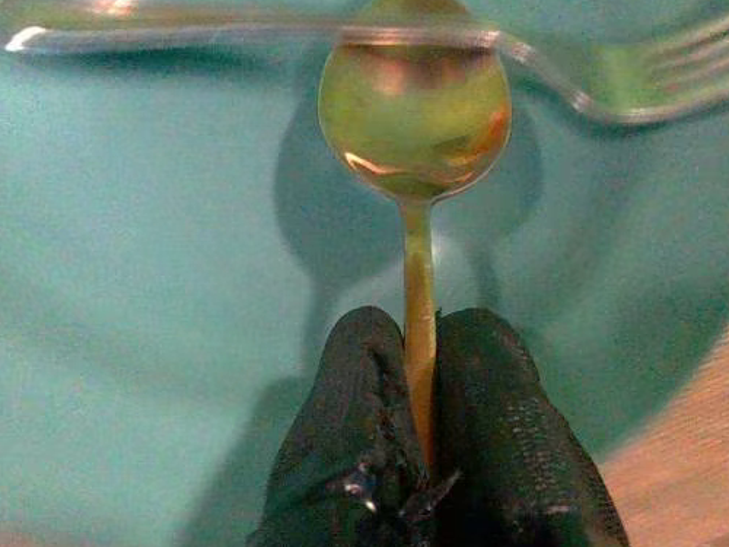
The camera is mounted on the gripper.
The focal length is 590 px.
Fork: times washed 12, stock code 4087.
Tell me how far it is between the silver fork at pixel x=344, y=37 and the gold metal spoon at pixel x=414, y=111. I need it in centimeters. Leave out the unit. 2.5
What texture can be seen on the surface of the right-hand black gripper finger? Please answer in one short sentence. The right-hand gripper finger has rows of small raised marks on its surface.
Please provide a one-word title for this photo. Cutlery
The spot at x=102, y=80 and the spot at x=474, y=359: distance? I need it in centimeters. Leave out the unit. 10.1
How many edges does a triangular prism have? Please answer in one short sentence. A triangular prism has nine edges.
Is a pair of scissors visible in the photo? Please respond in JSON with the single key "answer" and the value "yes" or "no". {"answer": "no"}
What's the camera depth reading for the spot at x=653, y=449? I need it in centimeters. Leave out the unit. 12.5
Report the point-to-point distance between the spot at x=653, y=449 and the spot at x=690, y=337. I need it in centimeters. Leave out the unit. 2.7
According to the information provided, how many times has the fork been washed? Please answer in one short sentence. The fork has been washed 12 times.
